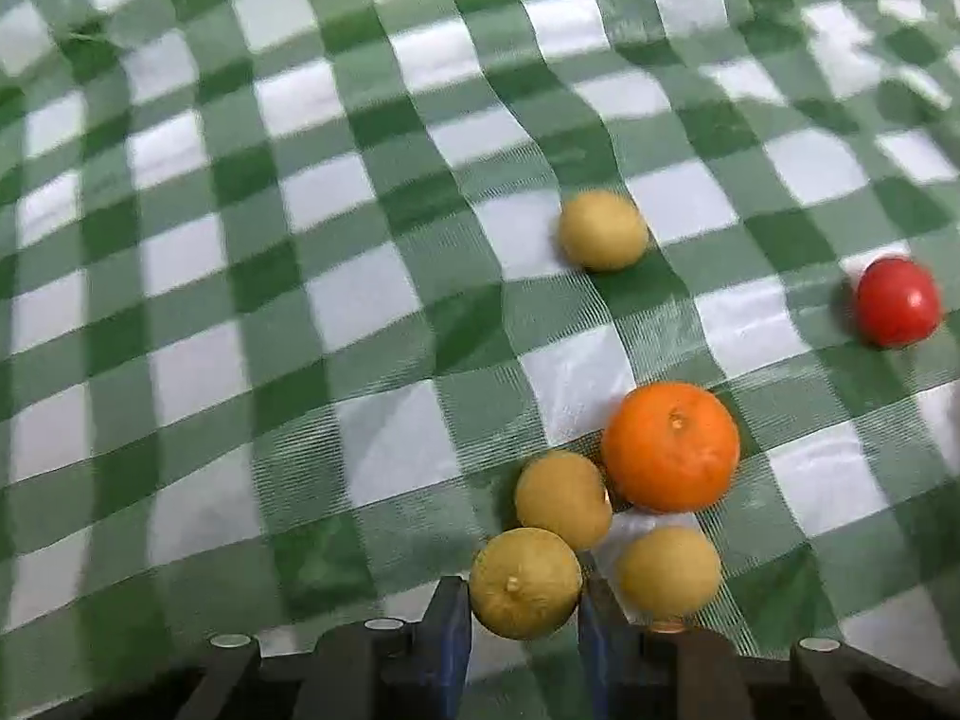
For the bare small orange at (670, 447), the width is 4 centimetres.
The camera is separated from the crinkled green-and-white checked cloth by 27 centimetres.
